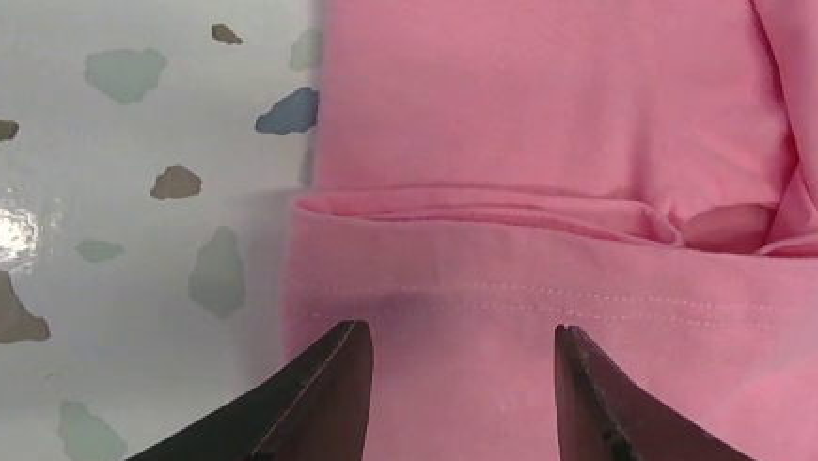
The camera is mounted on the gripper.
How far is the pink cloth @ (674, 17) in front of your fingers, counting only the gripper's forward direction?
9.3 cm.
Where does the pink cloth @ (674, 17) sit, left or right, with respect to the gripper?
Right.
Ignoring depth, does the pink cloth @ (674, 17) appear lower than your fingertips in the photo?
No.
